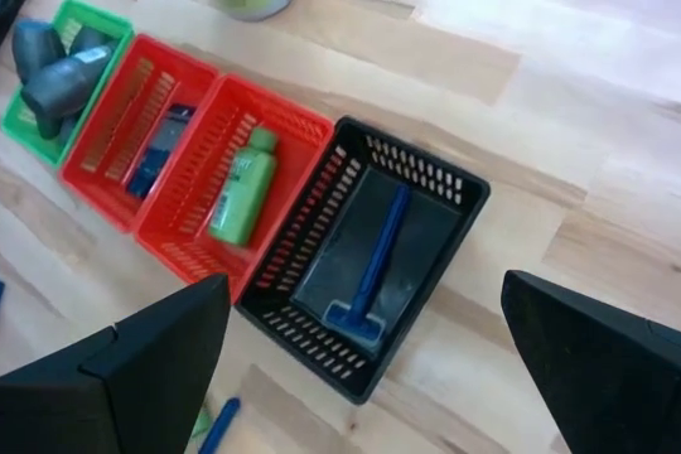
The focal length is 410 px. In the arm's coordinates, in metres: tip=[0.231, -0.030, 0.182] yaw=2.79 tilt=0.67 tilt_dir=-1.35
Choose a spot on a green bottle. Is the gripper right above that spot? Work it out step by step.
Green bottle: at (240, 202)
Spot straight below the gripper: (464, 302)
Error right in the image ≈ -0.165 m
Error up in the image ≈ 0.079 m
Image right, in the arm's axes = (cos(yaw), sin(yaw)) = (cos(2.79), sin(2.79)) = (-0.939, 0.344)
Image up, in the arm's axes = (-sin(yaw), cos(yaw)) = (-0.344, -0.939)
Move = error right · image right + error up · image up = -0.165 · (-0.939, 0.344) + 0.079 · (-0.344, -0.939) = (0.128, -0.131) m
Goal = tip + move = (0.231, -0.030) + (0.128, -0.131) = (0.359, -0.161) m
Length of the move = √(0.128² + (-0.131)²) = 0.183 m
Lined up (within 0.02 m)? 0.183 ≥ 0.02, so no
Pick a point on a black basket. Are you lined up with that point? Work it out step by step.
Black basket: at (315, 260)
Spot straight below the gripper: (464, 302)
Error right in the image ≈ -0.110 m
Error up in the image ≈ 0.032 m
Image right, in the arm's axes = (cos(yaw), sin(yaw)) = (cos(2.79), sin(2.79)) = (-0.939, 0.344)
Image up, in the arm's axes = (-sin(yaw), cos(yaw)) = (-0.344, -0.939)
Move = error right · image right + error up · image up = -0.110 · (-0.939, 0.344) + 0.032 · (-0.344, -0.939) = (0.092, -0.068) m
Goal = tip + move = (0.231, -0.030) + (0.092, -0.068) = (0.323, -0.098) m
Length of the move = √(0.092² + (-0.068)²) = 0.114 m
Lined up (within 0.02 m)? 0.114 ≥ 0.02, so no
